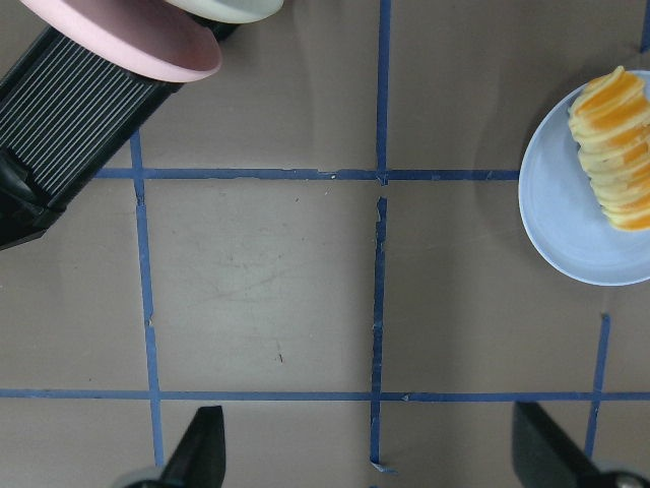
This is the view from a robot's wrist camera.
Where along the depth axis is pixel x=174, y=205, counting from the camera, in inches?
18

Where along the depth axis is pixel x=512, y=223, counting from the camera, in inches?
19

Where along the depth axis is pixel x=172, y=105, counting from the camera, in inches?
18

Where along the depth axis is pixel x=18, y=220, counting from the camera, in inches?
17

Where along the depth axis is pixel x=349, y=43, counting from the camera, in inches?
17

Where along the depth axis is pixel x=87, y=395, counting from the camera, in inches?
20

